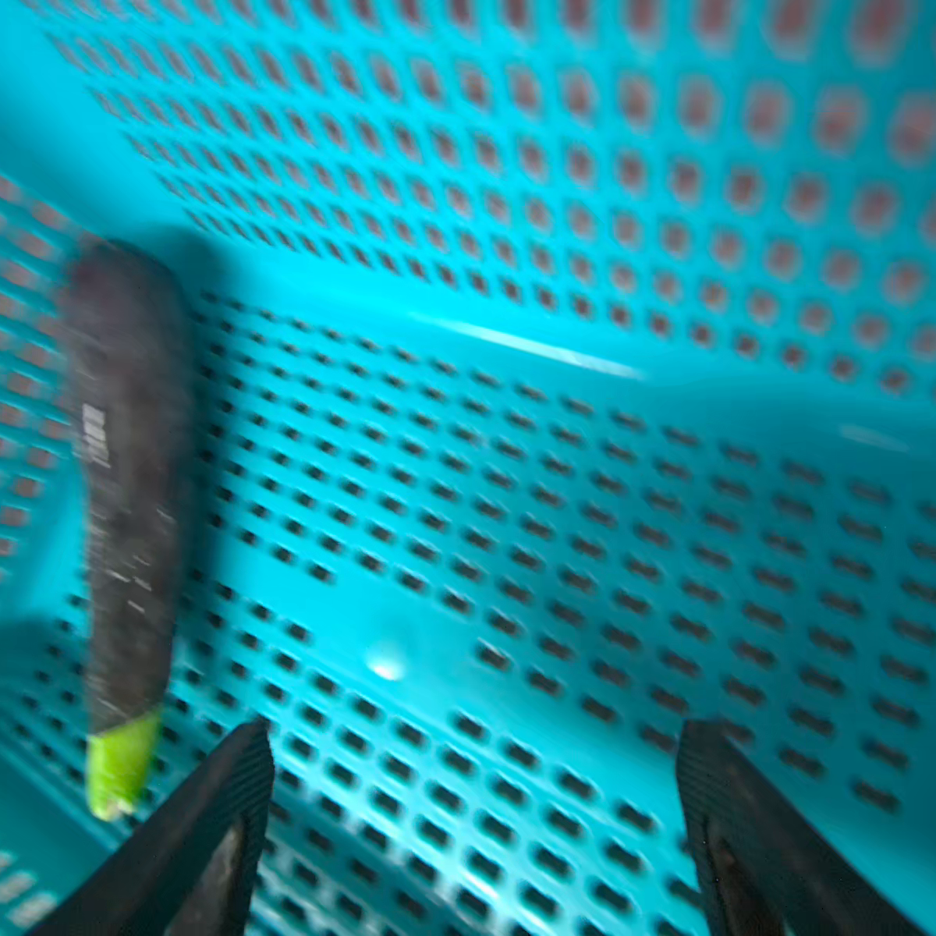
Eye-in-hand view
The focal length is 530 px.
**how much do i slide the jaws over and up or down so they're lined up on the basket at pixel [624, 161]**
right by 3.0 centimetres, up by 9.1 centimetres

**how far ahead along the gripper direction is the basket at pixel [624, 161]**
5.8 centimetres

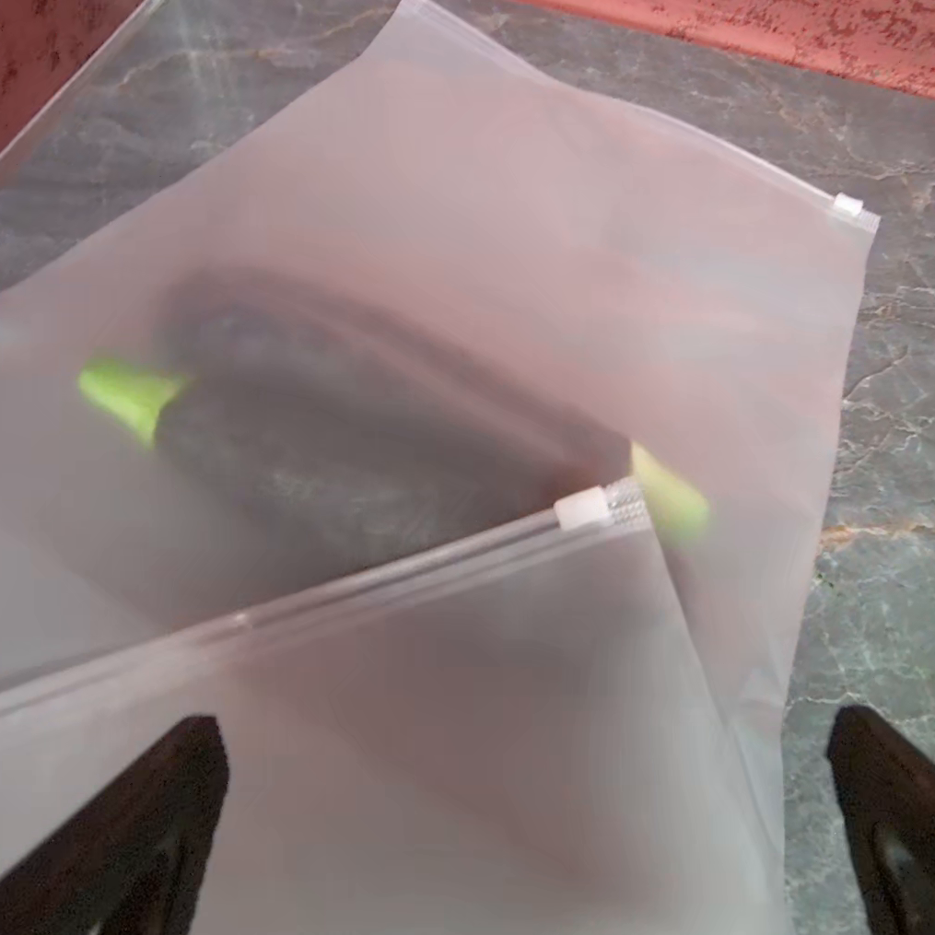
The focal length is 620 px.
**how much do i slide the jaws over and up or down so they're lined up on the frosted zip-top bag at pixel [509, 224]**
left by 0.6 centimetres, up by 3.0 centimetres

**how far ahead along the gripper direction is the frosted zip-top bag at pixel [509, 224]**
19.1 centimetres

